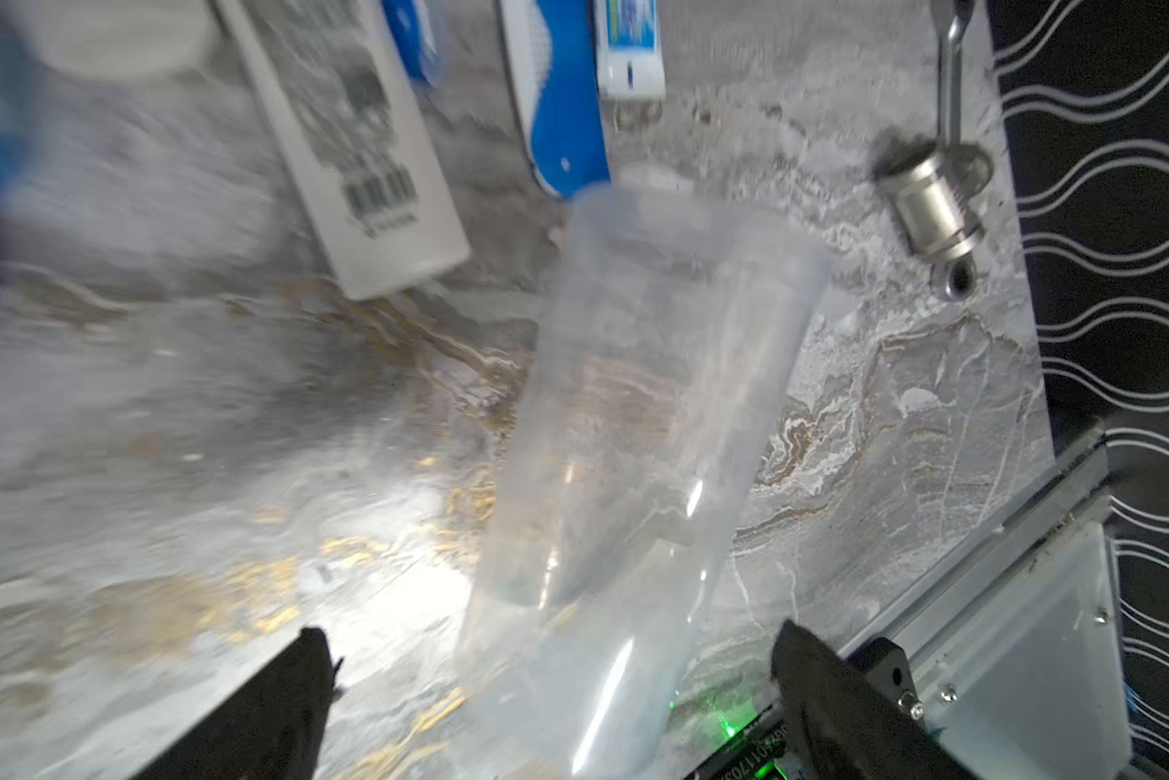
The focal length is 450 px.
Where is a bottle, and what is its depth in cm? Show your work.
Pixel: (318, 49)
Endpoints: (284, 155), (415, 101)
Size in pixels = √((415 - 284)² + (155 - 101)²) = 142 px
Physical size ≈ 4.4 cm
Depth = focal length · physical size / size in pixels = 450 · 4.4 / 142 = 13.9 cm
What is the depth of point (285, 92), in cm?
13.8
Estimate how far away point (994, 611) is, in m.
0.280
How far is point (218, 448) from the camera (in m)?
0.144
